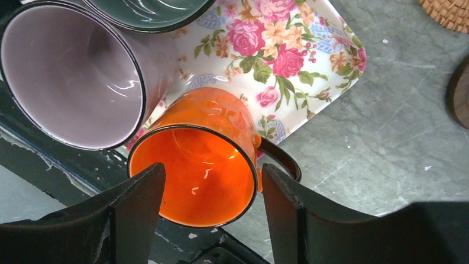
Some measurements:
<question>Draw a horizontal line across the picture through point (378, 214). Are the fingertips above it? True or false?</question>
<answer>True.</answer>
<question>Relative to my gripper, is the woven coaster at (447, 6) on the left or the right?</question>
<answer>For the woven coaster at (447, 6), it's right.</answer>
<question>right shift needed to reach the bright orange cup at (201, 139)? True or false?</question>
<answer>False</answer>
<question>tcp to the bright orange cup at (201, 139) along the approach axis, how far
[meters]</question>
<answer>The bright orange cup at (201, 139) is 0.068 m ahead.</answer>
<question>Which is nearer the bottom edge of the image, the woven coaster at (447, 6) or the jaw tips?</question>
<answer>The jaw tips are nearer the bottom of the image than the woven coaster at (447, 6).</answer>
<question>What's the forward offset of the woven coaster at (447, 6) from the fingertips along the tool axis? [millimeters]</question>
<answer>Approximately 105 mm.</answer>
